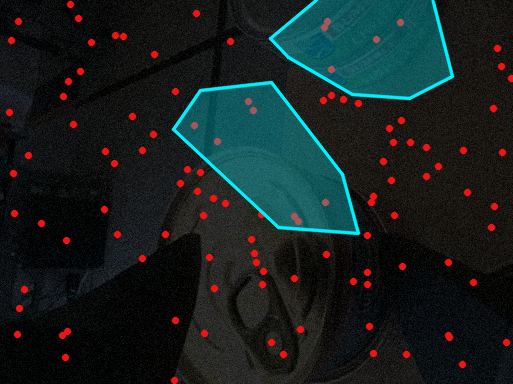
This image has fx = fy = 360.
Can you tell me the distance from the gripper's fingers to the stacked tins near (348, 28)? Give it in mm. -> 94mm
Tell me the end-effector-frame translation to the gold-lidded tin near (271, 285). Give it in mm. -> left 7mm, then down 7mm, then back 7mm
